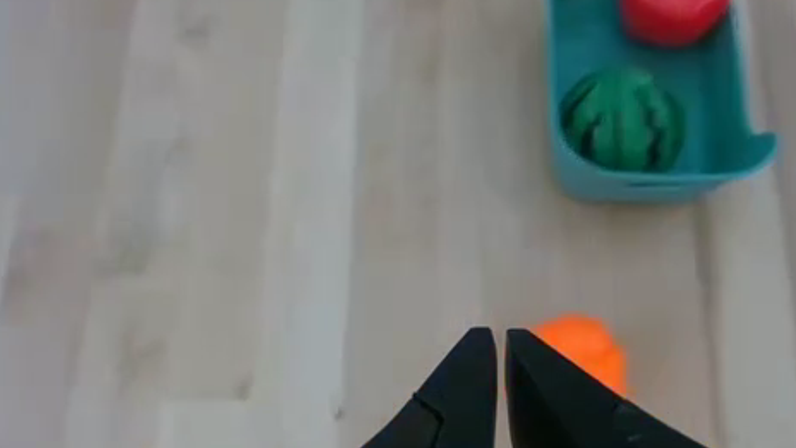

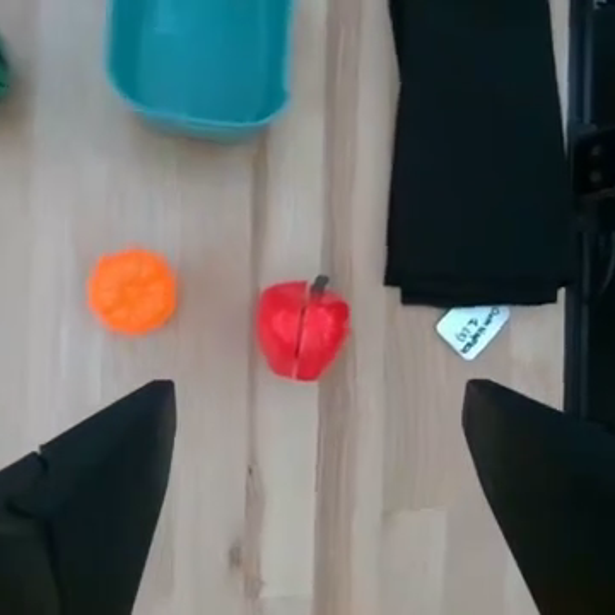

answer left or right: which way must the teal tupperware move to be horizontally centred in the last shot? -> right
